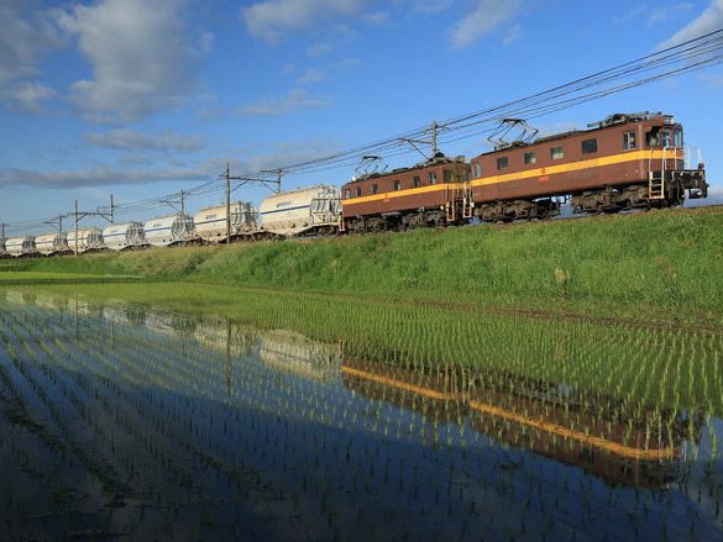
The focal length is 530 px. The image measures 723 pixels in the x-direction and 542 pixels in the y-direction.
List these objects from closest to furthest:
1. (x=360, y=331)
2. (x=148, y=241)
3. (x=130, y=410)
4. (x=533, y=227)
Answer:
(x=130, y=410)
(x=360, y=331)
(x=533, y=227)
(x=148, y=241)

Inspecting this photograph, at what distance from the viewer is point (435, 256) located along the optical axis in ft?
85.6

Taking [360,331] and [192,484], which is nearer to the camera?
[192,484]

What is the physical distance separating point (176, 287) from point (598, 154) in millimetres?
26644

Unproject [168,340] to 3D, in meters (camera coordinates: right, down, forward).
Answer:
(-5.31, 1.91, 14.50)

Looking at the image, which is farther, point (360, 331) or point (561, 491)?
point (360, 331)

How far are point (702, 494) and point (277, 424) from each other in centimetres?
508

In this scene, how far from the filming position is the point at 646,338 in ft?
44.6

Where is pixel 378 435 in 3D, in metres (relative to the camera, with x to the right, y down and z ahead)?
(0.23, 2.20, 7.13)

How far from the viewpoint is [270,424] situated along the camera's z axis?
7.51 metres

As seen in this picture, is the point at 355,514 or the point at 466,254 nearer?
the point at 355,514

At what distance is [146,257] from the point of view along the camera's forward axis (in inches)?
2051

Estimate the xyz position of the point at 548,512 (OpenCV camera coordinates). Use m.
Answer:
(1.76, 2.29, 5.08)

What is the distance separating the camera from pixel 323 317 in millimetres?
18765

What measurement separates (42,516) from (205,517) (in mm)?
1491

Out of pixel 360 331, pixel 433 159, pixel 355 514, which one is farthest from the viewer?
pixel 433 159

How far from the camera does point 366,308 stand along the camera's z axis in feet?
70.0

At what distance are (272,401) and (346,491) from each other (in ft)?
11.1

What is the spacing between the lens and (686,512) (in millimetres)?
5090

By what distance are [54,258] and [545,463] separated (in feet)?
262

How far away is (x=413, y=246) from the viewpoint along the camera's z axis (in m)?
28.2

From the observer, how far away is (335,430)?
7307 mm

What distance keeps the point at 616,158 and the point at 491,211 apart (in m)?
7.47
